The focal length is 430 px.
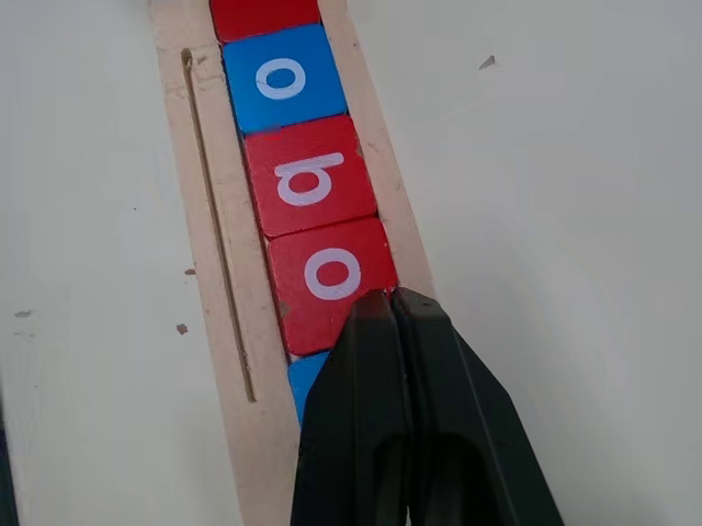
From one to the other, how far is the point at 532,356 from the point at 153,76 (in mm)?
138

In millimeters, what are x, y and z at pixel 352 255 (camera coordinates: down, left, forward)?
(-2, -2, 109)

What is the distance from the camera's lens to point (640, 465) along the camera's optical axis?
11.1 centimetres

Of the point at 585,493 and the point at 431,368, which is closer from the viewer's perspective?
the point at 431,368

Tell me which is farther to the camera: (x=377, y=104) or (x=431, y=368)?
(x=377, y=104)

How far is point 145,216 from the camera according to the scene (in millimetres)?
124

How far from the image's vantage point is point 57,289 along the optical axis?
120mm

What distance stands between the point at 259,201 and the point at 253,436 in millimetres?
58

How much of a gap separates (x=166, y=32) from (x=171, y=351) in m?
0.095

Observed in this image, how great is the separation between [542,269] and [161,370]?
108 mm

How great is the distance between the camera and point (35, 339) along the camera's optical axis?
0.386 feet

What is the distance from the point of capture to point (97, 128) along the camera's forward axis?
0.130 meters

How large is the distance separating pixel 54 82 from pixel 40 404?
96mm

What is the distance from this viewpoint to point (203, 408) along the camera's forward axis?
4.43 inches

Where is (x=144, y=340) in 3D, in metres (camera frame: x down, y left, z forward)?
(0.021, 0.054, 0.117)

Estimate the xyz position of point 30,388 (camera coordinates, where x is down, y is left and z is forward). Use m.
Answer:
(0.033, 0.084, 0.115)

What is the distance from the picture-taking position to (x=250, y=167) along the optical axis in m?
0.115

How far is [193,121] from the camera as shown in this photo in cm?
12.4

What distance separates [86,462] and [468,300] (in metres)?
0.109

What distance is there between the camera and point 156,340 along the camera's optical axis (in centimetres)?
11.7

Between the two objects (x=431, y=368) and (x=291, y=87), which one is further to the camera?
(x=291, y=87)
